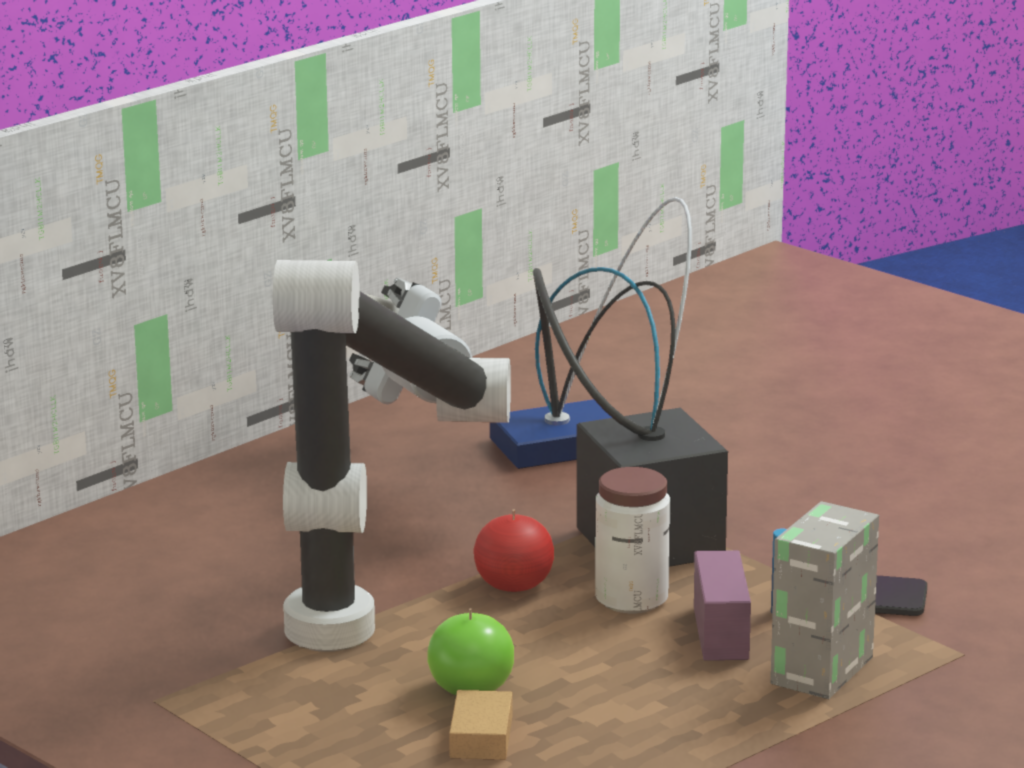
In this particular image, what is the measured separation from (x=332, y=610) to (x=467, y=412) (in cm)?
29.2

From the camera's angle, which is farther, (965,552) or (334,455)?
(965,552)

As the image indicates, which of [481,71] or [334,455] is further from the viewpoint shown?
[481,71]

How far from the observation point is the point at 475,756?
2.61 meters

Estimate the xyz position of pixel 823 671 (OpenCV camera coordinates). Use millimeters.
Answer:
(283, 262, 2705)

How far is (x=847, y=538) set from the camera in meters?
2.68

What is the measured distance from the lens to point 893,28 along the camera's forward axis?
19.989 ft

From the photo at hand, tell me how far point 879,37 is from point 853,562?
11.546 feet

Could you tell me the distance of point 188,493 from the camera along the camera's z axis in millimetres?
3144

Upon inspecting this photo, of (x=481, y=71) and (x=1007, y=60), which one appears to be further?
(x=1007, y=60)

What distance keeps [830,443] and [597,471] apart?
0.39 meters

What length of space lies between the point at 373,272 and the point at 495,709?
82.4 cm

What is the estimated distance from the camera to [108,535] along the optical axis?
3.05m

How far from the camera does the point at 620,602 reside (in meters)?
2.87

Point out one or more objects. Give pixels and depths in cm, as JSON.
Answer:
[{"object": "box", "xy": [481, 725], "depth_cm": 261.8}, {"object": "block", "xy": [722, 605], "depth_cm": 276.2}]

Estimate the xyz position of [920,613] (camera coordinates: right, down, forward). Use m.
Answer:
(0.394, 0.221, 2.866)

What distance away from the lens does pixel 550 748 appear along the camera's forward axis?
8.636 feet

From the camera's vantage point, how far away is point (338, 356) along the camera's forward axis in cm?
270.3
